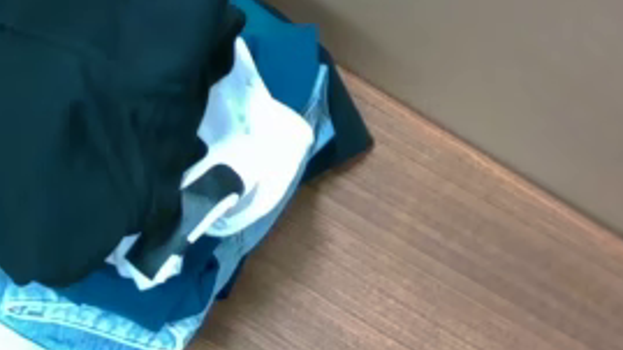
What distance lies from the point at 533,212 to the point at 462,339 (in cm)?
12.7

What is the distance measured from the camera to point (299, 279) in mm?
548

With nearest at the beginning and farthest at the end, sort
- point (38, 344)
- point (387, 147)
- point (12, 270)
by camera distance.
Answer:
point (12, 270), point (38, 344), point (387, 147)

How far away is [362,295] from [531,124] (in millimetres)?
177

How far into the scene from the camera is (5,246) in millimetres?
358

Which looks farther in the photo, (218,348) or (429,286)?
(429,286)

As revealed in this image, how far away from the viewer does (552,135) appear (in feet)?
1.882

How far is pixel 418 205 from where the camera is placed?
0.596m

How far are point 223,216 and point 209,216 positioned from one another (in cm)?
2.9

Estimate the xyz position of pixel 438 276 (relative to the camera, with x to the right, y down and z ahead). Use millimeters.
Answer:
(91, 74, 571)

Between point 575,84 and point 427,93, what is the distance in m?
0.122

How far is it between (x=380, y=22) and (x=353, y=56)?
0.185 ft

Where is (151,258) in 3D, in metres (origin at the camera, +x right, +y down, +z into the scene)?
(-0.089, 0.046, 0.411)

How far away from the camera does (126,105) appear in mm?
387

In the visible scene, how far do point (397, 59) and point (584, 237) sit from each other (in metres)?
0.199

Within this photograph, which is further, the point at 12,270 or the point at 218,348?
the point at 218,348

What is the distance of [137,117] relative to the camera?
1.276 feet

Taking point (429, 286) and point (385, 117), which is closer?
point (429, 286)

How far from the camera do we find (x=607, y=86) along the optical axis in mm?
511

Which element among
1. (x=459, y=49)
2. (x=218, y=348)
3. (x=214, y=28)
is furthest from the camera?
(x=459, y=49)

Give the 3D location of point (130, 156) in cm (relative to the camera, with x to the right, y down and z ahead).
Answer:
(-9.4, -1.0, 38.1)

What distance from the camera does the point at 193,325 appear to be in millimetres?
464

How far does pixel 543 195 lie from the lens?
0.622m
